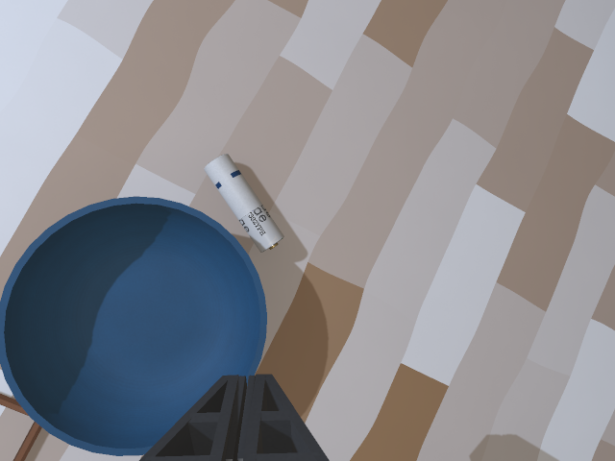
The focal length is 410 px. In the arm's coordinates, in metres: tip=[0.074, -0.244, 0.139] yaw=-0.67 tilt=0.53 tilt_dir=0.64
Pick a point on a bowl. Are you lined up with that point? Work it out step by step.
Bowl: at (128, 321)
Where the gripper would land: (245, 333)
Offset right in the image: about -0.055 m
Offset up in the image: about 0.007 m
Image right, in the arm's axes = (cos(yaw), sin(yaw)) = (cos(-0.67), sin(-0.67)) = (0.784, -0.621)
Image up, in the arm's axes = (-sin(yaw), cos(yaw)) = (0.621, 0.784)
Move = offset right * image right + offset up * image up = -0.055 * (0.784, -0.621) + 0.007 * (0.621, 0.784) = (-0.039, 0.040) m
Goal = tip + move = (0.074, -0.244) + (-0.039, 0.040) = (0.035, -0.204) m
Length of the move = sqrt((-0.039)^2 + 0.040^2) = 0.056 m
Lined up (within 0.02 m)? 0.056 >= 0.02, so no
